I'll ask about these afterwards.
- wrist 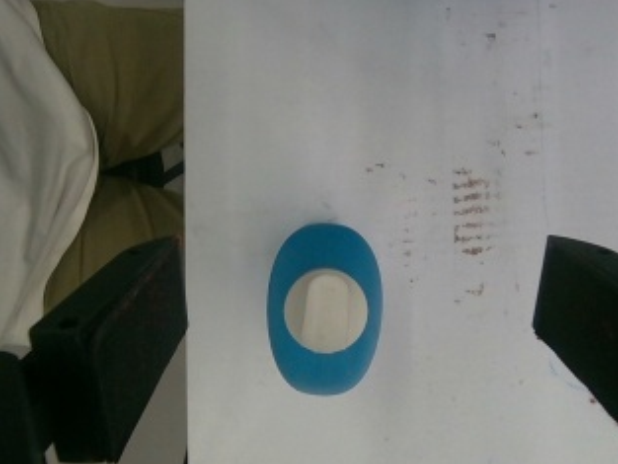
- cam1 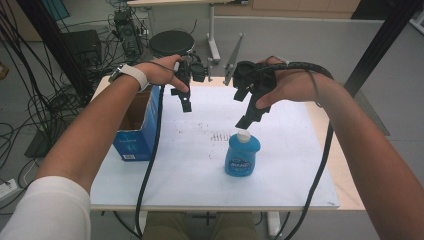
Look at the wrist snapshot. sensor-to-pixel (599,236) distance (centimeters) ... 35
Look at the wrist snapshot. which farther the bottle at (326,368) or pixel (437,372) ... pixel (437,372)
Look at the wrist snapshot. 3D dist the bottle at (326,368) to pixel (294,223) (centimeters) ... 18
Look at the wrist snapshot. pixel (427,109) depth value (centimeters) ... 36
